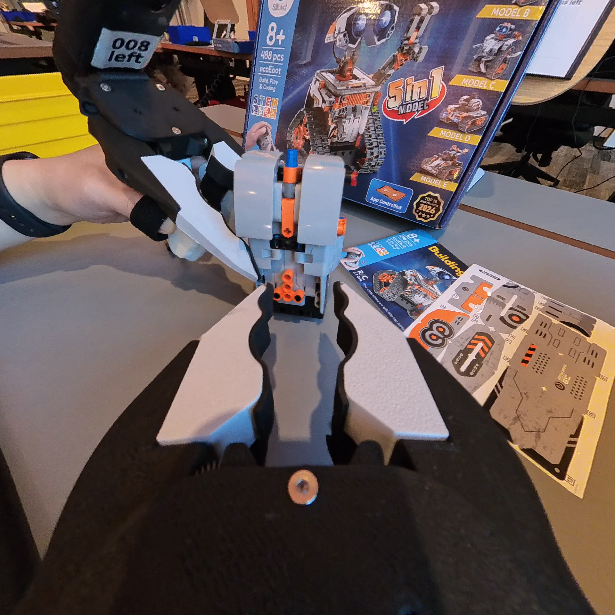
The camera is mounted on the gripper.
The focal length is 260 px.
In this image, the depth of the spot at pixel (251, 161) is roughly 146 mm.
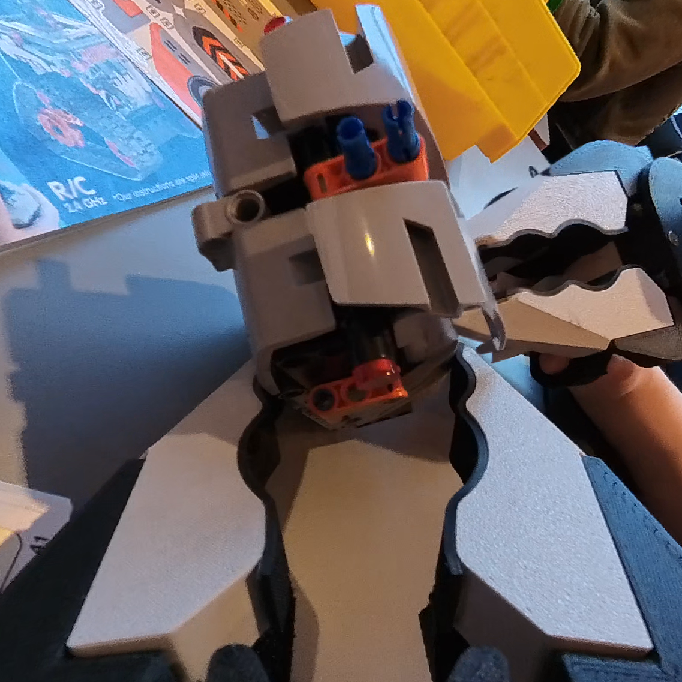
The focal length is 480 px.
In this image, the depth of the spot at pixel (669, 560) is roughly 66 mm.
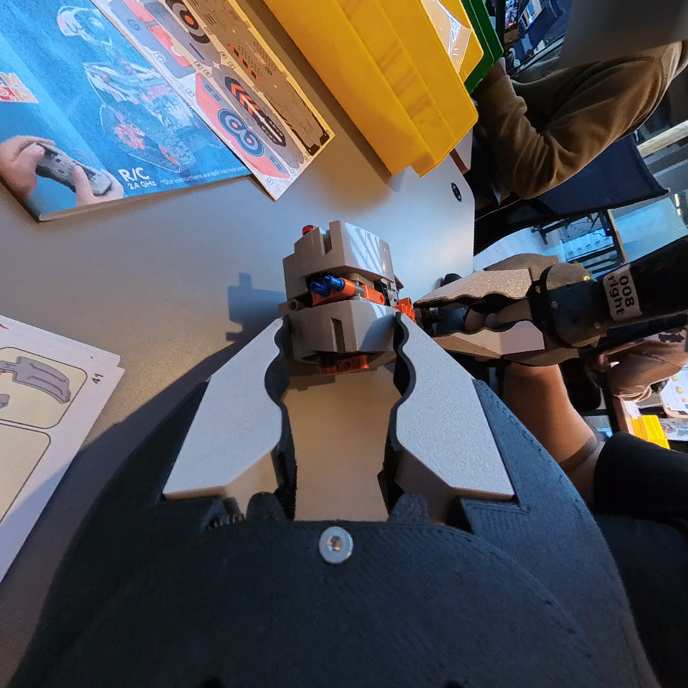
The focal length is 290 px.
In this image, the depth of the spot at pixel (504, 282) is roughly 236 mm.
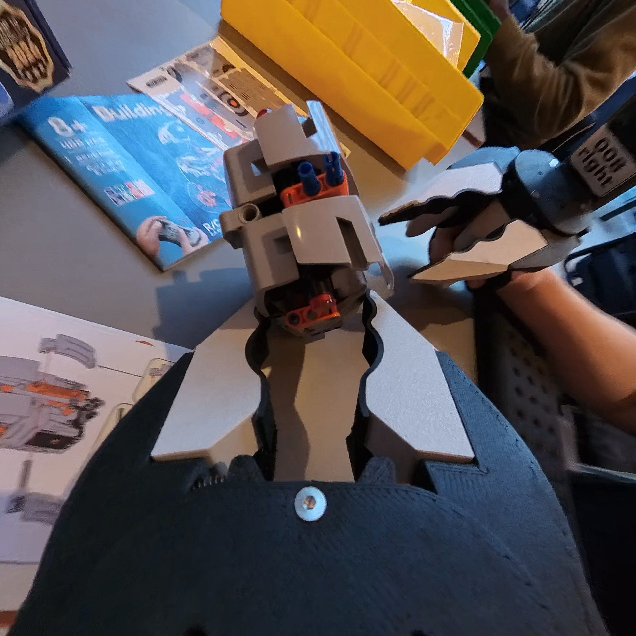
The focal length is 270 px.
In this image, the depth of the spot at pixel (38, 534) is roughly 105 mm.
